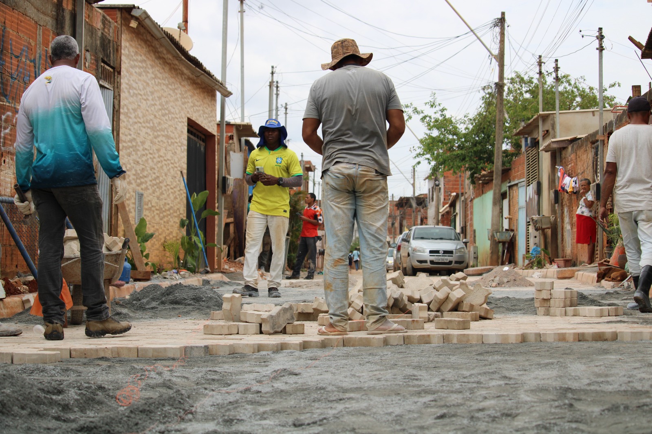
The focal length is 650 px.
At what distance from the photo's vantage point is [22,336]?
4477 mm

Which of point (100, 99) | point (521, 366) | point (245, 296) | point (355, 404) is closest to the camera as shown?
point (355, 404)

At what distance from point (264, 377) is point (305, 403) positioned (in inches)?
22.4

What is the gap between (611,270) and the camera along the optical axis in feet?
30.5

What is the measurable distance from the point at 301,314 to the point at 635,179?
126 inches

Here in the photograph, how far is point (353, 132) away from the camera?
4.43m

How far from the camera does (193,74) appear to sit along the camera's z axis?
48.0 feet

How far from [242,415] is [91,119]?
110 inches

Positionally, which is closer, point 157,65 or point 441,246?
point 157,65

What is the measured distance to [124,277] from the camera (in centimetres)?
777

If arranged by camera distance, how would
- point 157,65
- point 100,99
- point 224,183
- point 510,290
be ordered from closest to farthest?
point 100,99
point 510,290
point 157,65
point 224,183

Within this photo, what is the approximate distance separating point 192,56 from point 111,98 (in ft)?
13.2

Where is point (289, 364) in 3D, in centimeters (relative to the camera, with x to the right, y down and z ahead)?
(-18, 73, 321)

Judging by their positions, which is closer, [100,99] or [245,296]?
[100,99]

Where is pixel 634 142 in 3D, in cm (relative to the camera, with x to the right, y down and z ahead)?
(278, -67, 588)

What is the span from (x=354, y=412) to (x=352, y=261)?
4229cm

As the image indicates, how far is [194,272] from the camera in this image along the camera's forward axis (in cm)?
1289

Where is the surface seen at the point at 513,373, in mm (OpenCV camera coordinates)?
(762, 639, 2654)

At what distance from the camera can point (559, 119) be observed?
2109 centimetres

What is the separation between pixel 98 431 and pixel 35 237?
5024 millimetres

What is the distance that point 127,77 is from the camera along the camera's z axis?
1084 centimetres

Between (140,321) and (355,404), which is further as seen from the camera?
(140,321)

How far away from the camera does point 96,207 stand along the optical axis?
4.38 m
